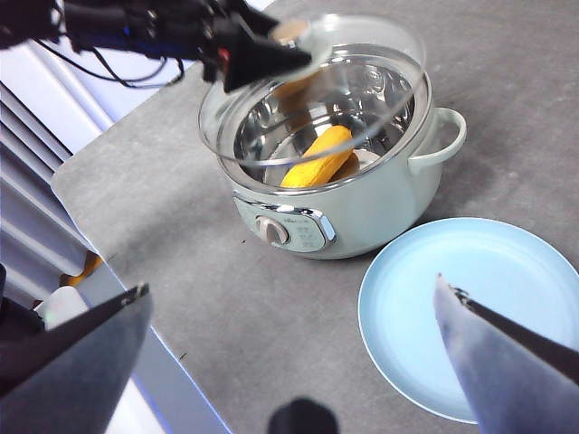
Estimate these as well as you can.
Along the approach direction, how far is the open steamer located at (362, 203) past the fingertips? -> 24.5 centimeters.
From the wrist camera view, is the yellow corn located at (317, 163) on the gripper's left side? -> Nope.
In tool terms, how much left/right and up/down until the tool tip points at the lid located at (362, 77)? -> Right by 7.8 centimeters; up by 5.1 centimeters.
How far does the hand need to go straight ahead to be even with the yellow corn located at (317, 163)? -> 33.4 centimeters.
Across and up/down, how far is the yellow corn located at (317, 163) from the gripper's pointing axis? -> Right by 2.5 centimeters; down by 3.8 centimeters.
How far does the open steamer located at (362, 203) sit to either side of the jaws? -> Right by 6.2 centimeters.
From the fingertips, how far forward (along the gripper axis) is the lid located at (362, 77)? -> 38.7 centimeters.
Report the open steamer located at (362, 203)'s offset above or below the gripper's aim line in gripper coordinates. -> Down by 5.6 centimeters.
